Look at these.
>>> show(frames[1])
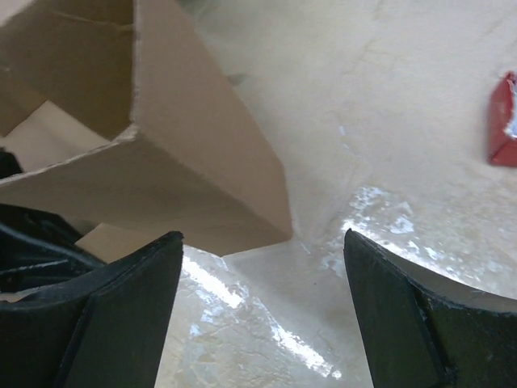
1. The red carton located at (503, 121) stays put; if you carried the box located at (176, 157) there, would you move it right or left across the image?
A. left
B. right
B
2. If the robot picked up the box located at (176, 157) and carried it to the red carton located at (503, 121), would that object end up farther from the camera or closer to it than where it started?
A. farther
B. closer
A
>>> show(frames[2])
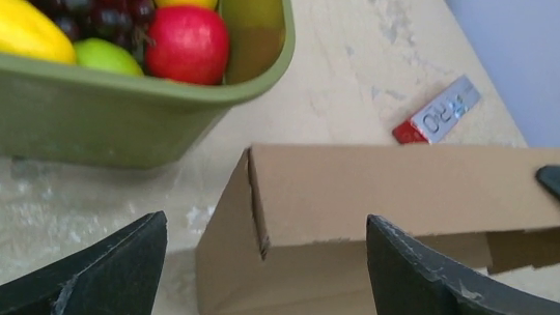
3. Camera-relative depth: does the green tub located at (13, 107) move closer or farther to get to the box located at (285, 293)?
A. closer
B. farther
B
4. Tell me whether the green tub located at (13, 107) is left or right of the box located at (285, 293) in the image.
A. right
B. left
B
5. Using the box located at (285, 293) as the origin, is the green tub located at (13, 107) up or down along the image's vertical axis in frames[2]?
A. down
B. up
B
